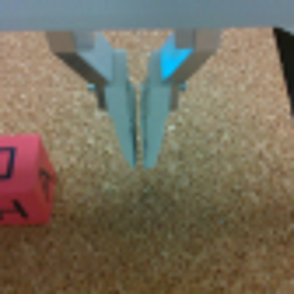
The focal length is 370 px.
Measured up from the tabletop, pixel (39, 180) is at 1 inch.
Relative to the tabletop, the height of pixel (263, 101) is 0 inches.
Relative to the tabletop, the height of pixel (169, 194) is 0 inches.
